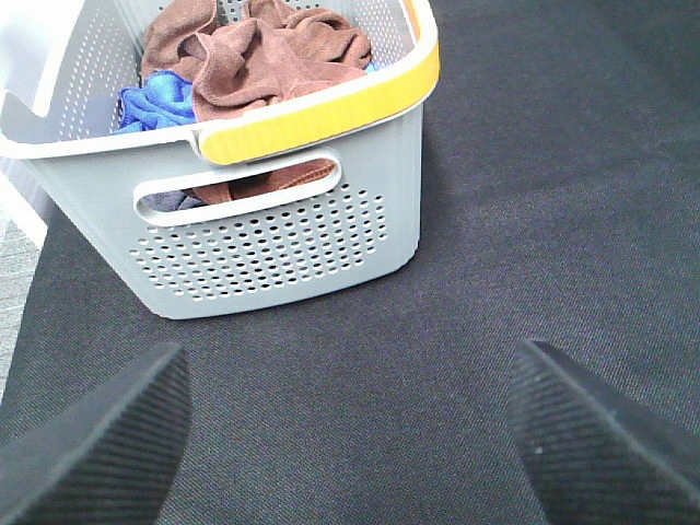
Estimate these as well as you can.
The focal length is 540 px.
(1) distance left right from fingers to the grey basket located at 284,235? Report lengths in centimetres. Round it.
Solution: Compared with the fingertips, the grey basket located at 284,235 sits off to the side by 4 centimetres left.
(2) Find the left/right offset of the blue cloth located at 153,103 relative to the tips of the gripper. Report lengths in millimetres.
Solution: The left-right offset of the blue cloth located at 153,103 with respect to the end effector is 168 millimetres left.
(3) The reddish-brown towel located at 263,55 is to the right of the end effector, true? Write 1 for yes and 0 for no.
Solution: 0
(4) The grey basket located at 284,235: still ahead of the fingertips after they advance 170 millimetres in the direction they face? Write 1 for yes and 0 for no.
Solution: 1
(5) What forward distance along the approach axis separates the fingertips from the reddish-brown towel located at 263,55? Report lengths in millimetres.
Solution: In the pointing direction, the distance still to close between the jaws and the reddish-brown towel located at 263,55 is 436 millimetres.
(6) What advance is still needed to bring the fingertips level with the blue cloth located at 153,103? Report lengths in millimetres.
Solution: Projected onto the approach axis, the distance from the fingertips to the blue cloth located at 153,103 comes to 396 millimetres.
